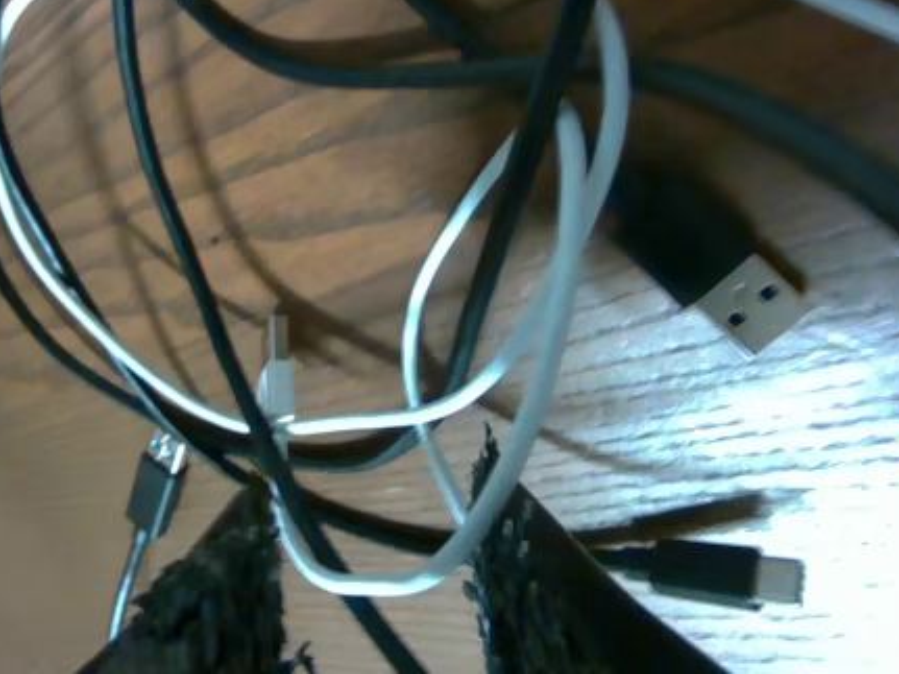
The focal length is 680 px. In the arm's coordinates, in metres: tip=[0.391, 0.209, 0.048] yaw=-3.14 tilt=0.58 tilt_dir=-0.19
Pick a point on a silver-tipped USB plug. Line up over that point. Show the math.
Silver-tipped USB plug: at (737, 303)
Where the gripper would land: (506, 388)
Error right in the picture ≈ 0.039 m
Error up in the picture ≈ 0.027 m
Picture right, in the arm's axes = (cos(yaw), sin(yaw)) = (cos(-3.14), sin(-3.14)) = (-1.000, -0.002)
Picture up, in the arm's axes = (-sin(yaw), cos(yaw)) = (0.002, -1.000)
Move = error right × picture right + error up × picture up = 0.039 × (-1.000, -0.002) + 0.027 × (0.002, -1.000) = (-0.039, -0.027) m
Goal = tip + move = (0.391, 0.209) + (-0.039, -0.027) = (0.352, 0.182) m
Distance to move = √((-0.039)² + (-0.027)²) = 0.047 m
Lined up before moving (within 0.02 m)? 0.047 ≥ 0.02, so no
